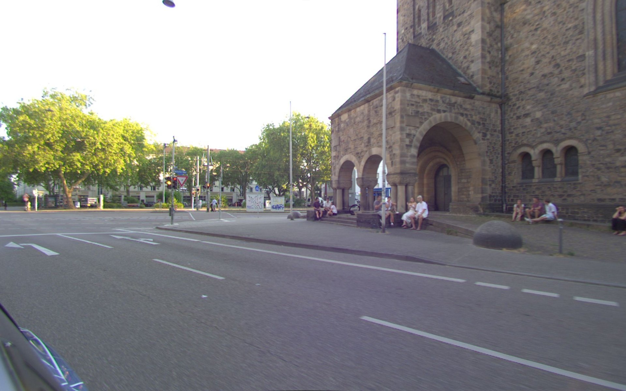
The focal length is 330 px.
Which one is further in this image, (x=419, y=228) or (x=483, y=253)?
(x=419, y=228)

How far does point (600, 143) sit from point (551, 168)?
2.38 metres

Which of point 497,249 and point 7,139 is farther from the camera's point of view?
point 7,139

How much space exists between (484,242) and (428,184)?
1271cm

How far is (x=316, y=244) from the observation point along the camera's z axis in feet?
35.1

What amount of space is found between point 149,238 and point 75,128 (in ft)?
167

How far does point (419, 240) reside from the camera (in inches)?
434

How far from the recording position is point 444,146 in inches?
756

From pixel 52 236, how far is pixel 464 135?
66.5 ft

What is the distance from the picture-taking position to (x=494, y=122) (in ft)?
58.3

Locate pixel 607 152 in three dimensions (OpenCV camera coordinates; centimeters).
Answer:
(1266, -172, 1375)

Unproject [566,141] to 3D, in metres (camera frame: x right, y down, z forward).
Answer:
(12.05, -2.41, 15.16)

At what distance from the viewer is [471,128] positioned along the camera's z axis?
55.8 ft

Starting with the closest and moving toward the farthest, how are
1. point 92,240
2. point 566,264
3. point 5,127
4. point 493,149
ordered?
point 566,264, point 92,240, point 493,149, point 5,127

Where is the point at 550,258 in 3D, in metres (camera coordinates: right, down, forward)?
(5.98, 1.53, 8.02)

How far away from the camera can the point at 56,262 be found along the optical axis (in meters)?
7.80

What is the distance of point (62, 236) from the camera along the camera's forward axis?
13.9 meters

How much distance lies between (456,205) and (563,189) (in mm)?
4914

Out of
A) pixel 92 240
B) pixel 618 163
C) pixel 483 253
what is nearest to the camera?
pixel 483 253

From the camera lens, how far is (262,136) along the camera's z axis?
261ft

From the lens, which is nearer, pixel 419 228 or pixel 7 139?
pixel 419 228

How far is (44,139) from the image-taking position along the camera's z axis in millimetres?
49815

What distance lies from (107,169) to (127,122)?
13256 mm
